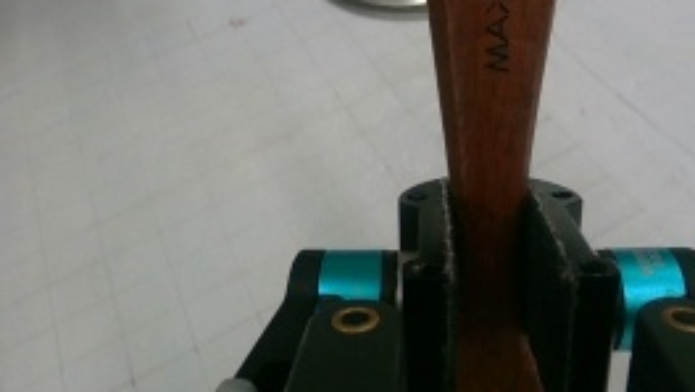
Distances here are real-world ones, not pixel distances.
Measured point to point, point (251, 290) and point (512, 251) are 15.2 cm apart.
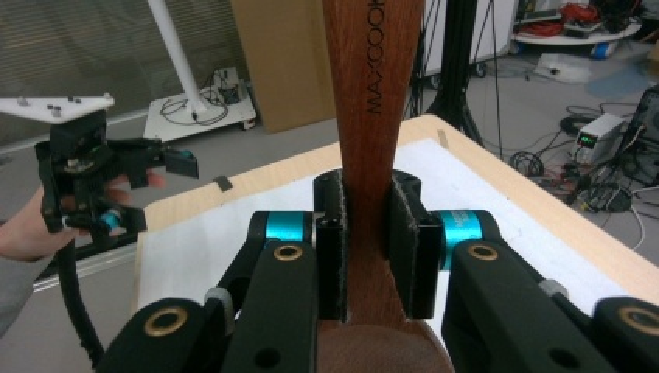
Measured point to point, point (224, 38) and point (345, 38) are 248.7 cm apart.
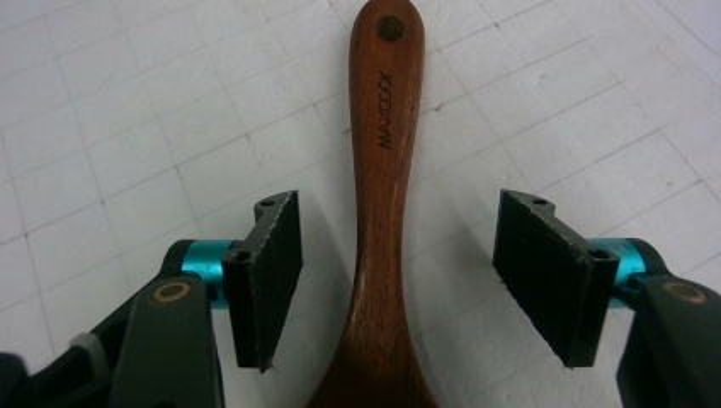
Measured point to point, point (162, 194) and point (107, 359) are 6.4 cm apart.
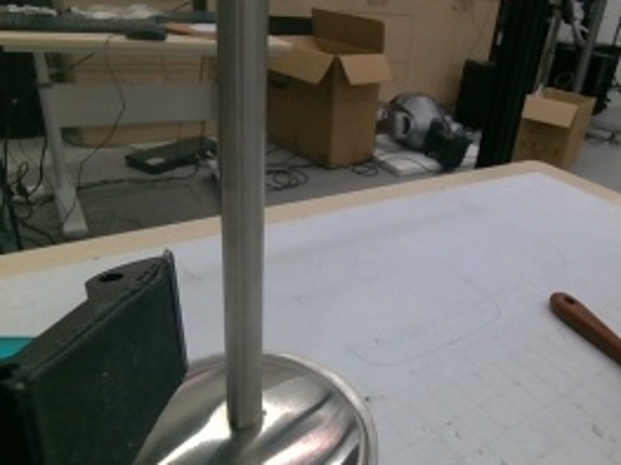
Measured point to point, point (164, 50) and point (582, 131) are 229.8 cm apart.
